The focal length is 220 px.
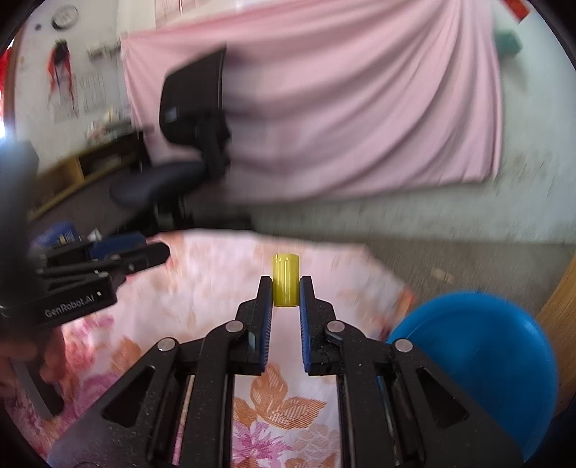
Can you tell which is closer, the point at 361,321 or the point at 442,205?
the point at 361,321

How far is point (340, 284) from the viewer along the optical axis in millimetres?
218

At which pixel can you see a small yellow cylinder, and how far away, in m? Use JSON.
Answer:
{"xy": [285, 279], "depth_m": 0.121}

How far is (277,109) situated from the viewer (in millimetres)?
847

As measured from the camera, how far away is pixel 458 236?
959mm

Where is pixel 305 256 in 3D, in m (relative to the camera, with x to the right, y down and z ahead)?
(0.026, 0.034, 0.269)

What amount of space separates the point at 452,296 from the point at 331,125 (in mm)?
806

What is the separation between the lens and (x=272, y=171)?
3.294 feet

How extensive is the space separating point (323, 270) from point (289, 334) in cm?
9.1

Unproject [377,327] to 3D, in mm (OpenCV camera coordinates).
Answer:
(93, 98, 191)

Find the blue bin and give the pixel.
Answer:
[486, 349]

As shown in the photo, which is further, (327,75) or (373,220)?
(373,220)

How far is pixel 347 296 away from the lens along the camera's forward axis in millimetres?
205

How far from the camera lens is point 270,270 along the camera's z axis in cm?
25.3

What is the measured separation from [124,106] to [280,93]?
1.004 metres

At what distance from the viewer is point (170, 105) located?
2.808ft

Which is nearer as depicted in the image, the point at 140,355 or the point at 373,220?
the point at 140,355

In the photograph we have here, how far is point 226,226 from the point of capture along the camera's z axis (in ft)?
3.831

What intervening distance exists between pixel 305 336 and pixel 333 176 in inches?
36.17
